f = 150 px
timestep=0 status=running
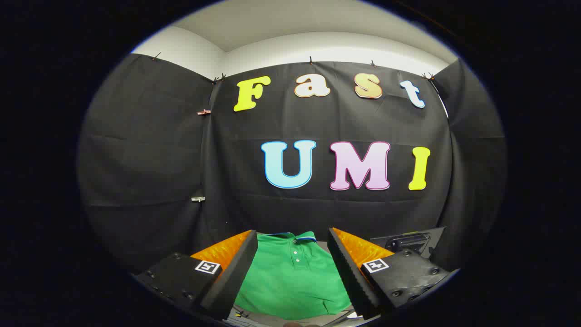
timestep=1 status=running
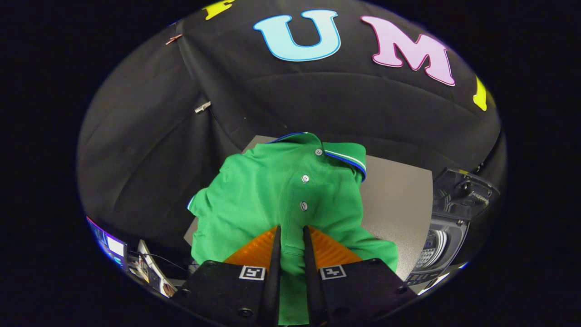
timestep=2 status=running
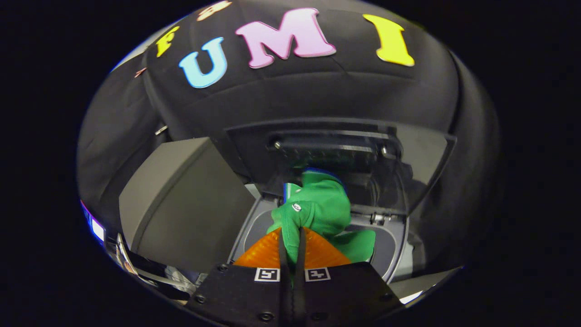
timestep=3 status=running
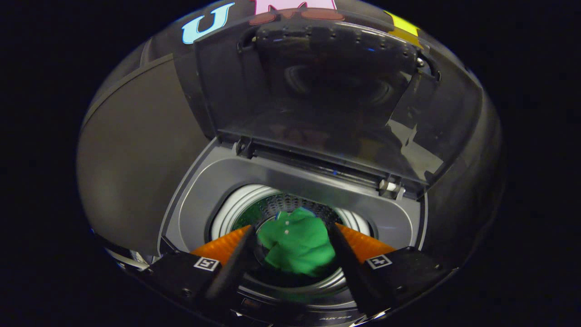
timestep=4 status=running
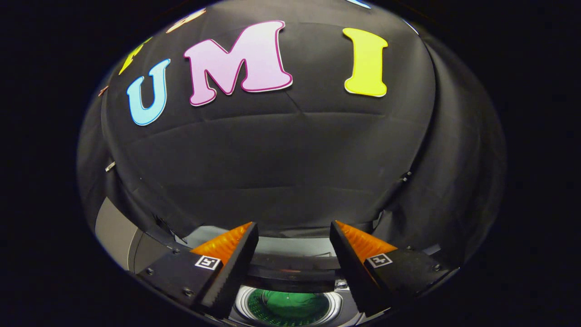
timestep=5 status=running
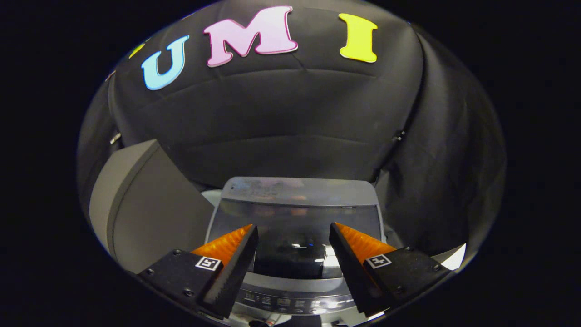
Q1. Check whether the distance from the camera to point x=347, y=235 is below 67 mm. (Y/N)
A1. N.

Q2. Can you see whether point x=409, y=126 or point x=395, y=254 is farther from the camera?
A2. Point x=409, y=126.

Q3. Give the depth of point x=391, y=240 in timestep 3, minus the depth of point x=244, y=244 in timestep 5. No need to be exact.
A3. 66 mm.

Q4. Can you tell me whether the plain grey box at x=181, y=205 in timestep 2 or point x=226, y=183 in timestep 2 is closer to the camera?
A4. The plain grey box at x=181, y=205 in timestep 2.

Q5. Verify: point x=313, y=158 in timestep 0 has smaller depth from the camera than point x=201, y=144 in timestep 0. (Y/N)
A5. Y.

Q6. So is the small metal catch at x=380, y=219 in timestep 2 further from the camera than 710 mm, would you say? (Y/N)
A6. N.

